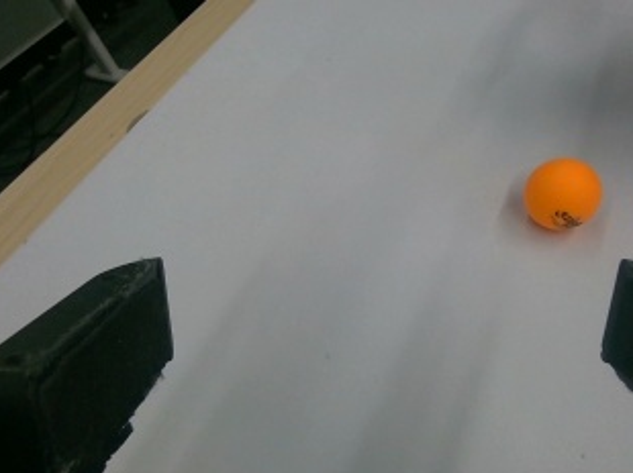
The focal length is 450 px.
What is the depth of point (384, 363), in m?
0.234
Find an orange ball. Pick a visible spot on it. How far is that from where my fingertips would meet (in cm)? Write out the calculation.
Where the fingertips would meet: pixel (385, 274), depth: about 11.4 cm
Orange ball: pixel (564, 184), depth: about 23.5 cm
Ahead = object depth - fingertip depth = 23.5 - 11.4 = 12.1 cm
Right of the fingertips: about 10.6 cm
Down from the fingertips: about -4.0 cm
Total distance = sqrt(ahead^2 + right^2 + down^2) = sqrt(12.1^2 + 10.6^2 + (-4.0)^2) = 16.6 cm
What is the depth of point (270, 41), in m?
0.421
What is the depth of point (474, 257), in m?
0.262
